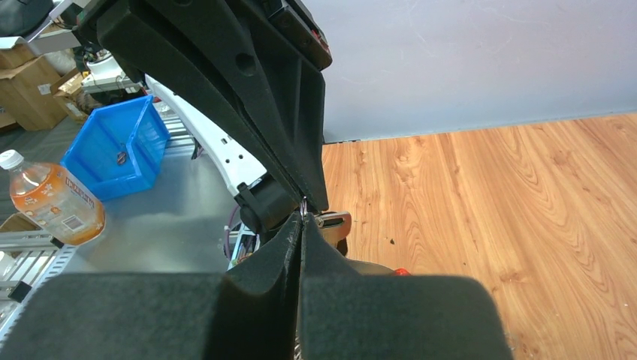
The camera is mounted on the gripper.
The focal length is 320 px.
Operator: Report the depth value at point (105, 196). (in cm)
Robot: 70.3 cm
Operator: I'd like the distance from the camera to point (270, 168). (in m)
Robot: 0.157 m
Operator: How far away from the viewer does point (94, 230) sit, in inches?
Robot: 24.5 in
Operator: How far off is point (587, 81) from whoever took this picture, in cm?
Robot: 62.2 cm
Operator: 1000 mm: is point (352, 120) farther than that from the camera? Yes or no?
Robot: no
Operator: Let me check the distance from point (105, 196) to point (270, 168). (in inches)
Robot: 27.6 in
